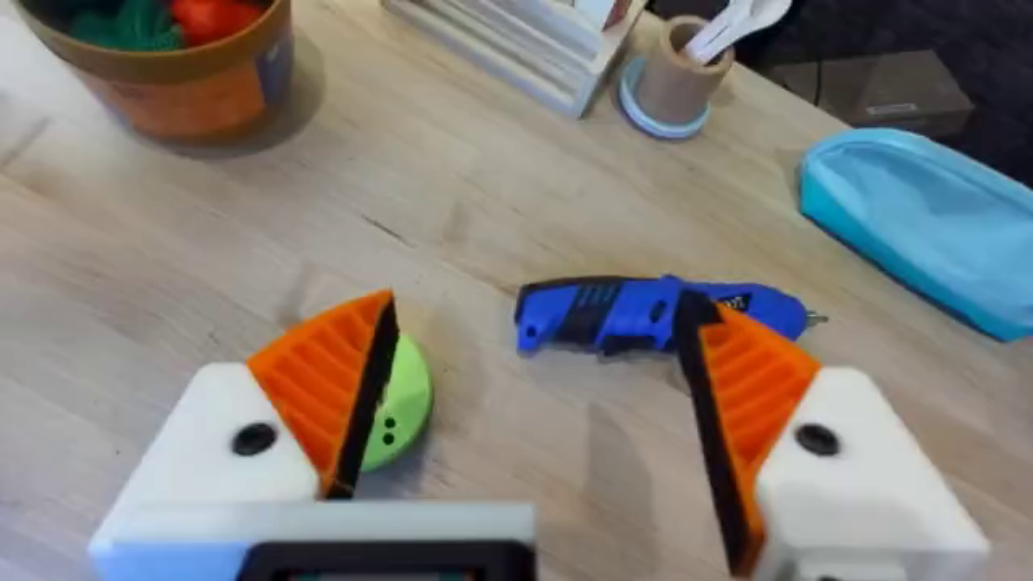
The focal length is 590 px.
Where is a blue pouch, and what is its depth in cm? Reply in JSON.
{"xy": [909, 200], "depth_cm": 44.3}
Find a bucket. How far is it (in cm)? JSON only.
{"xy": [196, 96], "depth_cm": 33.2}
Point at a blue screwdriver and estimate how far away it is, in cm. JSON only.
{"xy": [604, 315], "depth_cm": 37.0}
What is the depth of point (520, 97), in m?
0.47
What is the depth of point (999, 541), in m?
0.41
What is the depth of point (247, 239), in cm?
37.2
